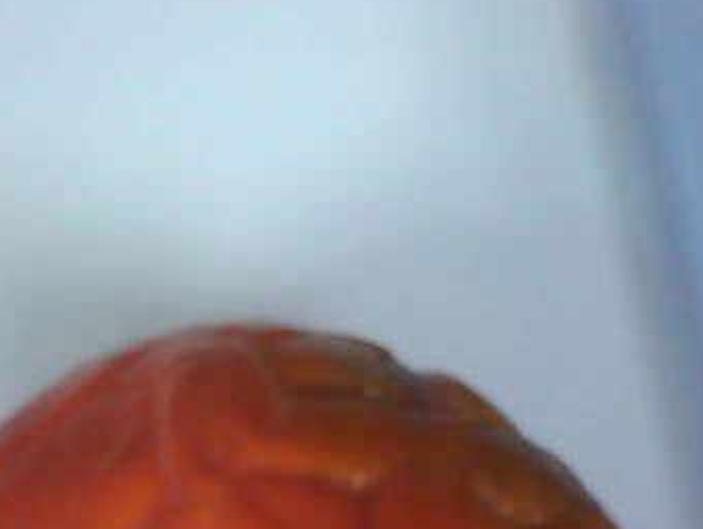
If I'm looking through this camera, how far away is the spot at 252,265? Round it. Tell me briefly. That's 15 centimetres.
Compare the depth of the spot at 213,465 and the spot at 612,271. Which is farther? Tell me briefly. That would be the spot at 612,271.
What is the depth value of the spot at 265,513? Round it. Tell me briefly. Somewhere near 6 centimetres.
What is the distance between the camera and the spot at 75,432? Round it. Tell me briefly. 7 centimetres from the camera.
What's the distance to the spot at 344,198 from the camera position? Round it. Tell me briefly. Around 15 centimetres.
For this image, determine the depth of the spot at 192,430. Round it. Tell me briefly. It's about 7 centimetres away.
